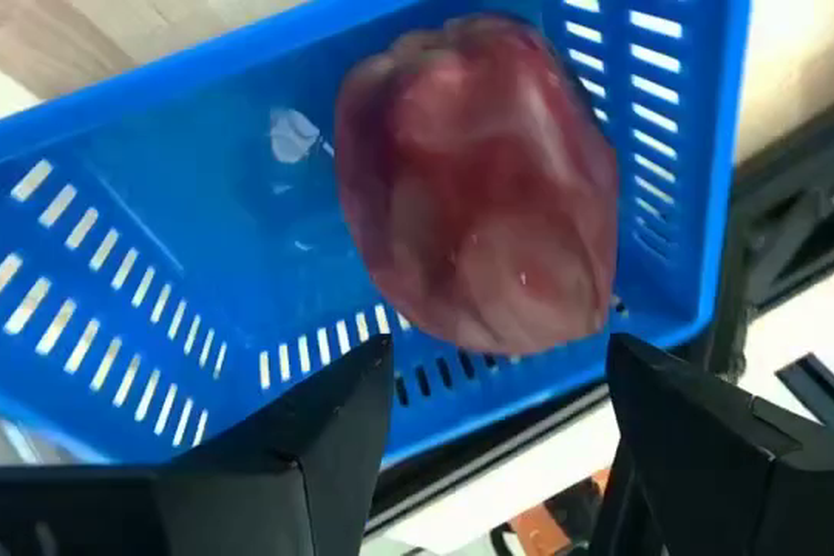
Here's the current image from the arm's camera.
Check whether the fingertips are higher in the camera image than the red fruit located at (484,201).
No.
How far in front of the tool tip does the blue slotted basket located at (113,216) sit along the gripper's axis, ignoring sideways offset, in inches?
1.5 in.
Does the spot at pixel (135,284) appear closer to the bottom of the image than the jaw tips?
No.
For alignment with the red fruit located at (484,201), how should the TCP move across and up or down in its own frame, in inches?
Left: 0.3 in; up: 1.3 in.
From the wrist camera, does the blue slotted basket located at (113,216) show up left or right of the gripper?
Left.
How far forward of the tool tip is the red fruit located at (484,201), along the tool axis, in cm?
0.8 cm.
